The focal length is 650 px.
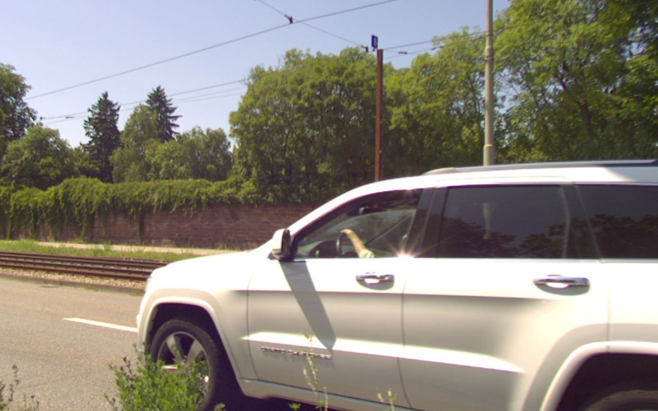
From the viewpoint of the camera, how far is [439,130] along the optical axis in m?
25.2

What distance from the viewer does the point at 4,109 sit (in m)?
49.0

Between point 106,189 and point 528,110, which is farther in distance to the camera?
point 106,189

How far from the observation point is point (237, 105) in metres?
26.8

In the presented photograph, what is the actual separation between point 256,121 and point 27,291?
44.8 feet

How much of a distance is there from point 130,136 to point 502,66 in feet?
166

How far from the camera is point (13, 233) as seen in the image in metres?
39.4

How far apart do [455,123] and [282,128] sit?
639 cm

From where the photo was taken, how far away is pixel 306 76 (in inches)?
1043

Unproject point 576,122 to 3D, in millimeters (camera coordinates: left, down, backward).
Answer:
(-7843, -2610, -22843)

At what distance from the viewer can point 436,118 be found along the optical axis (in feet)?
78.7

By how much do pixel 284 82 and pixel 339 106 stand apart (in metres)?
4.00

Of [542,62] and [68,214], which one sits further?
[68,214]

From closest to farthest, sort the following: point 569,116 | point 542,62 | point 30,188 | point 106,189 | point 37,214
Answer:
1. point 569,116
2. point 542,62
3. point 106,189
4. point 37,214
5. point 30,188

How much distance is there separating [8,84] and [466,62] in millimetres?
41638

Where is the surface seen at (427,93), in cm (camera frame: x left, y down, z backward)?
(-344, -393, -2429)

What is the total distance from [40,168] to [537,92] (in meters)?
33.5

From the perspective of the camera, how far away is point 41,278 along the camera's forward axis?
58.6 feet

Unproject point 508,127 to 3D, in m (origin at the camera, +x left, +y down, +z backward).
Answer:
(-6.16, -2.69, -24.38)

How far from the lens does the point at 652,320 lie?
312 centimetres

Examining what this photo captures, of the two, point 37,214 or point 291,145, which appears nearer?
point 291,145

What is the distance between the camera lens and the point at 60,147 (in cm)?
4542

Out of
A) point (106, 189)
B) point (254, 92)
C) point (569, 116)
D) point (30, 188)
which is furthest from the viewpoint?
point (30, 188)
